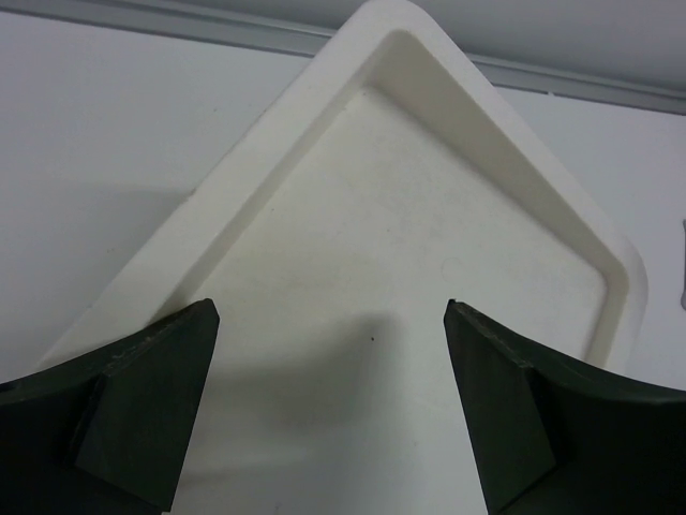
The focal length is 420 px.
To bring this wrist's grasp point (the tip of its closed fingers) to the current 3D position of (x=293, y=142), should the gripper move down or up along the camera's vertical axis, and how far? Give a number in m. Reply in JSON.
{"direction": "up", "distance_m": 0.055}

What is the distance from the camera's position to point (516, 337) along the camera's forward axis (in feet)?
0.343

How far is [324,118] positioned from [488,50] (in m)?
0.487

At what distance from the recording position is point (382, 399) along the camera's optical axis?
0.544 ft

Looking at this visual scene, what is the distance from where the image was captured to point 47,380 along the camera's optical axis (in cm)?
7.8

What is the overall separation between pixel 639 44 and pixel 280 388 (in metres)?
0.664

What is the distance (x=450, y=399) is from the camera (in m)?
0.177

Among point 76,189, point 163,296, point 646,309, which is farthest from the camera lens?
point 646,309

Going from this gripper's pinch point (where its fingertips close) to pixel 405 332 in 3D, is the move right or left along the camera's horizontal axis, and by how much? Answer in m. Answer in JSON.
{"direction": "right", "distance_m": 0.031}

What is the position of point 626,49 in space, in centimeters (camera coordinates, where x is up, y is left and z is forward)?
(28.2, -37.8, 56.3)

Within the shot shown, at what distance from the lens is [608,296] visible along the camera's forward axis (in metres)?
0.215

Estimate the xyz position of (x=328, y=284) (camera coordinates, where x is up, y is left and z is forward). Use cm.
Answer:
(-1.1, 0.7, 16.5)

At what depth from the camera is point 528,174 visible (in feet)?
0.624

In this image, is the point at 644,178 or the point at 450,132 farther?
the point at 644,178

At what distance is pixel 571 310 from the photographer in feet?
0.683

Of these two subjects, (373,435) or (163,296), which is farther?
(373,435)

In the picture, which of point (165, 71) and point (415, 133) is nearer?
point (415, 133)

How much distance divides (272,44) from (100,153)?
20.7 centimetres

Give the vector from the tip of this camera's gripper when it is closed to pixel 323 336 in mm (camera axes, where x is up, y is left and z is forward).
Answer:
(-11, 2, 12)

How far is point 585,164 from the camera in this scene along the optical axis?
545mm

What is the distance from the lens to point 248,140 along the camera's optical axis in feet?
0.420

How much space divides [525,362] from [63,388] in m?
0.088

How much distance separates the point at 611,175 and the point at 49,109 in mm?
644

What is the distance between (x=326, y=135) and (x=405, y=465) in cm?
13.6

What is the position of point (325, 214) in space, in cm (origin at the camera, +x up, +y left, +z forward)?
(1.8, 0.9, 16.8)

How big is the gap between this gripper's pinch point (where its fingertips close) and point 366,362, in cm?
3.1

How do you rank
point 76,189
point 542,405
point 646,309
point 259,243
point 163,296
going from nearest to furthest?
point 542,405, point 163,296, point 259,243, point 76,189, point 646,309
